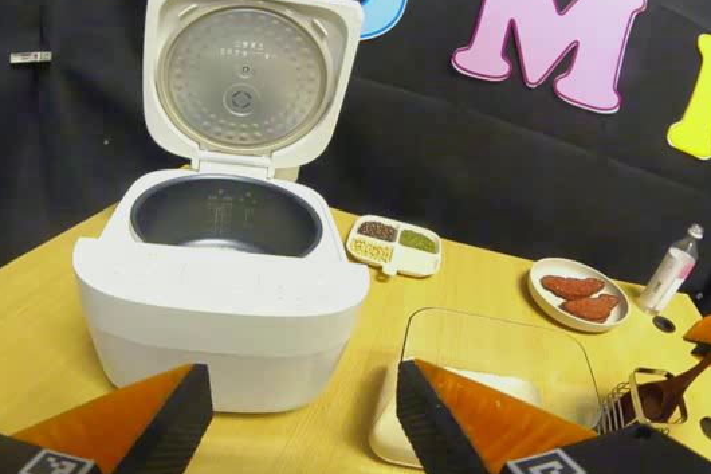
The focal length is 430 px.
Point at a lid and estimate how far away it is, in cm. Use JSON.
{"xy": [246, 43], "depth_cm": 45.2}
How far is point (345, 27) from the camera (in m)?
0.439
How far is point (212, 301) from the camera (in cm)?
27.1
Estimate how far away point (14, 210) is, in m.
0.876
